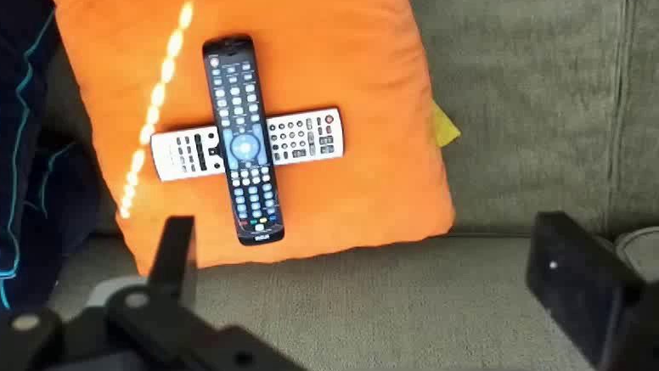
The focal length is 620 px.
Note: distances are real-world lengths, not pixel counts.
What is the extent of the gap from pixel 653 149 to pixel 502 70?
211 mm

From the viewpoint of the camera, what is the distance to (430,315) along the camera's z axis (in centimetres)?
71.5

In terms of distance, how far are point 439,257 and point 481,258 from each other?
0.047 metres

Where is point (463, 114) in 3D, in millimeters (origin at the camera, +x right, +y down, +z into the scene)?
(166, -91, 809)

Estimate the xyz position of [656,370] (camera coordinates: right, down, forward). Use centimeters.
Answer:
(4.5, 2.6, 9.6)

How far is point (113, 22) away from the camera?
0.591 m

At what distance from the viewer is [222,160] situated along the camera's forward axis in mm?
619

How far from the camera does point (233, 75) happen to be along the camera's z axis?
0.560 m

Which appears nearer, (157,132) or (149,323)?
(149,323)

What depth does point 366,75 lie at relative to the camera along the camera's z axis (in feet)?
2.006

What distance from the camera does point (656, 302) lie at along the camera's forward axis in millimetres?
123

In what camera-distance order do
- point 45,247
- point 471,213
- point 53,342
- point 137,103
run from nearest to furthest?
point 53,342 → point 137,103 → point 45,247 → point 471,213

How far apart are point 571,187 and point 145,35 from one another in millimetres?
568

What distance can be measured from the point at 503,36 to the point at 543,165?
6.93 inches

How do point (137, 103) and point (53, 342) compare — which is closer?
point (53, 342)

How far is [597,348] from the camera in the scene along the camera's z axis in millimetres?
141

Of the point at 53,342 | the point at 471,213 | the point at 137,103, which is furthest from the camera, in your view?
the point at 471,213

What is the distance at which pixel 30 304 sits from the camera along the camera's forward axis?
71.8 cm

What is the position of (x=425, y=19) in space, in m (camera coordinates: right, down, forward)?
(0.114, -0.201, 0.762)

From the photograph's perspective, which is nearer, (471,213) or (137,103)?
(137,103)

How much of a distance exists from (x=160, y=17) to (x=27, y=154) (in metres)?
0.241

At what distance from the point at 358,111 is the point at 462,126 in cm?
23.7

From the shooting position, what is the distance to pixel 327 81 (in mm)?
604
